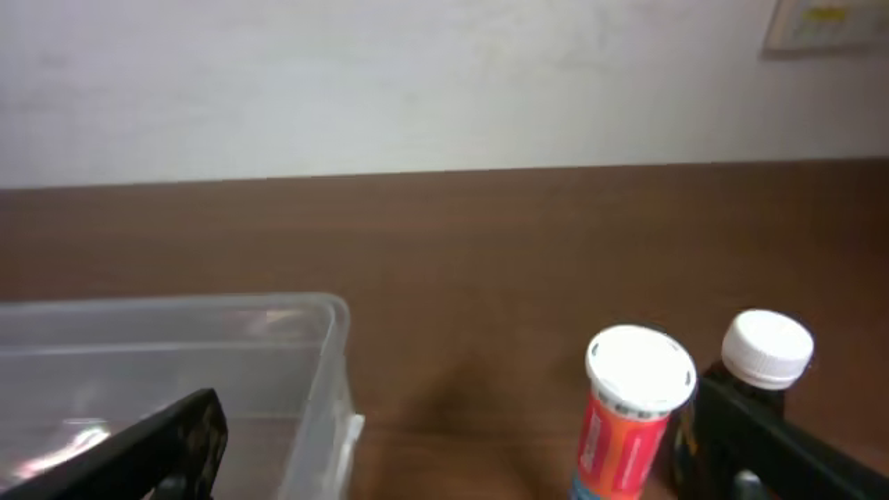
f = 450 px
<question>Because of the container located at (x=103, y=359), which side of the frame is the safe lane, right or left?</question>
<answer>right</answer>
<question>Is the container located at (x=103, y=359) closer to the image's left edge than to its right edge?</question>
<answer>yes</answer>
